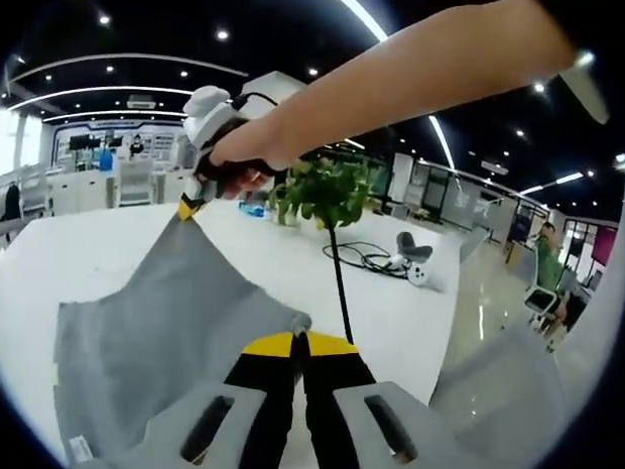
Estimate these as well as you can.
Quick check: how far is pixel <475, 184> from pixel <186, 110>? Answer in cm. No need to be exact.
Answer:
698 centimetres
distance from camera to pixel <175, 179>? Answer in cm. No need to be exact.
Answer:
226 centimetres
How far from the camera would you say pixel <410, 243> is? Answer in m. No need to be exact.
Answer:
0.83 metres
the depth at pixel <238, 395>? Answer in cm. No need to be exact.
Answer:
5 centimetres
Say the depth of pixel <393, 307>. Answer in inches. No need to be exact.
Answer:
18 inches
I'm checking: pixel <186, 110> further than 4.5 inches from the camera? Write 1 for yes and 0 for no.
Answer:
1
